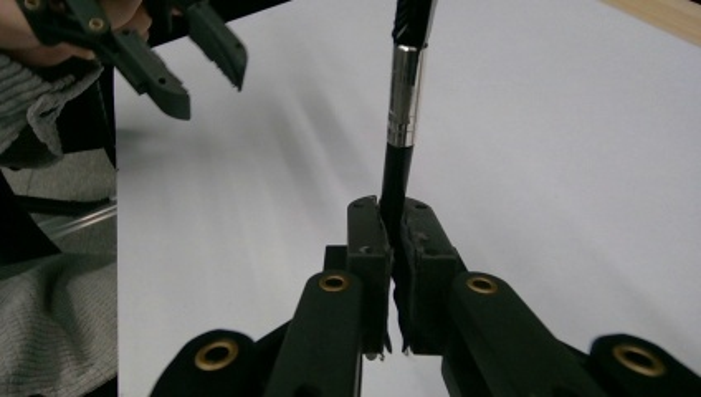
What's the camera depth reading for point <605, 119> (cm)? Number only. 26.7
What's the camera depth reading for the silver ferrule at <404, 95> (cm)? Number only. 7.5
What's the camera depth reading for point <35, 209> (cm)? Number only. 110.1
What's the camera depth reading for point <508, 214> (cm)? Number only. 23.3
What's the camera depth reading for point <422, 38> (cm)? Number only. 6.8
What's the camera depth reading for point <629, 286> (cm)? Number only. 19.5
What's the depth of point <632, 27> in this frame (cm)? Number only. 32.5
